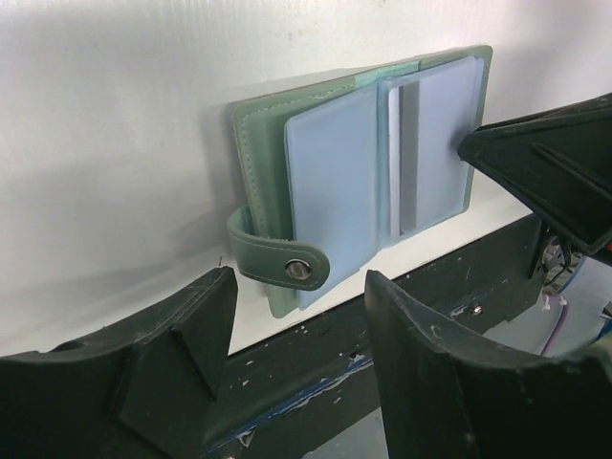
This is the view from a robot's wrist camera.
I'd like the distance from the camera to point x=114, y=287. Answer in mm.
Close to 146 millimetres.
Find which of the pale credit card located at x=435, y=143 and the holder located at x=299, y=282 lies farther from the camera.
The pale credit card is further.
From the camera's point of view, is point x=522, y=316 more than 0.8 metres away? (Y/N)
N
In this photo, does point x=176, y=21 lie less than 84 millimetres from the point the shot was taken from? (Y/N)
N
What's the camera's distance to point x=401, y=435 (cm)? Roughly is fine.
Maybe 9 centimetres.
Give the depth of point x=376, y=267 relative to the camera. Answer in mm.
The depth is 236 millimetres.
